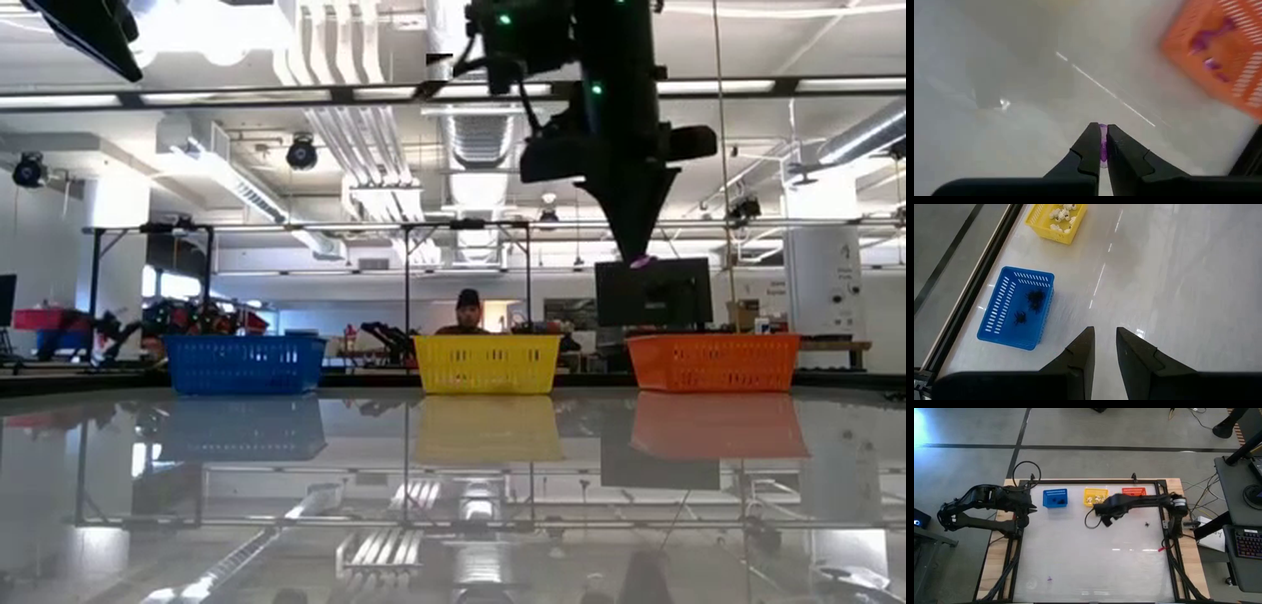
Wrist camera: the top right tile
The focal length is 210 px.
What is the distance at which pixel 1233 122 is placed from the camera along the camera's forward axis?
306mm

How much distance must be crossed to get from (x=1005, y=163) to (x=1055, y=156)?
0.051 meters

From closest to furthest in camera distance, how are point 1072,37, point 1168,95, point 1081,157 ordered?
point 1081,157
point 1072,37
point 1168,95

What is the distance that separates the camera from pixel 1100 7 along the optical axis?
0.713 feet

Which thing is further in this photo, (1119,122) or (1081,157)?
(1119,122)

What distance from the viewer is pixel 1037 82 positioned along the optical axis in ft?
0.690

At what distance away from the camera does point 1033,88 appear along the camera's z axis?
0.690ft

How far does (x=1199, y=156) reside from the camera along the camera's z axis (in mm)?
296

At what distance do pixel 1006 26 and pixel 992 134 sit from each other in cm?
10.4

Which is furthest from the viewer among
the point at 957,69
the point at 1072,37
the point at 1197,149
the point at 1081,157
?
the point at 1197,149

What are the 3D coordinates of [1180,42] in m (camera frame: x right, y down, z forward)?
(0.090, -0.053, 0.204)

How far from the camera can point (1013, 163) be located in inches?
8.52

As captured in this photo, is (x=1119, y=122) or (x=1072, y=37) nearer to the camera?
(x=1072, y=37)

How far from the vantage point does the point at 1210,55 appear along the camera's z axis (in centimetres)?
26.5

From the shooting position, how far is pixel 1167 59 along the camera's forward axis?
25.1 centimetres

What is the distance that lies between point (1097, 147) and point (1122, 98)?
0.556ft

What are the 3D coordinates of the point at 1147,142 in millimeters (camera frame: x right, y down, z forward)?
(76, 57, 264)

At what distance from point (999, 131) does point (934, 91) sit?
0.067 m

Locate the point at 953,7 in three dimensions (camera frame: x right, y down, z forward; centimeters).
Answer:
(-11.5, -7.7, 17.9)

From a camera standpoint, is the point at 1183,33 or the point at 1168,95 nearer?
the point at 1183,33

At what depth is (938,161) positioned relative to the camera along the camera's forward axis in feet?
0.637

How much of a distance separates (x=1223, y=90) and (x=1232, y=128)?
121 mm

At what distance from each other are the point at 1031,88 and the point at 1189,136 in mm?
216
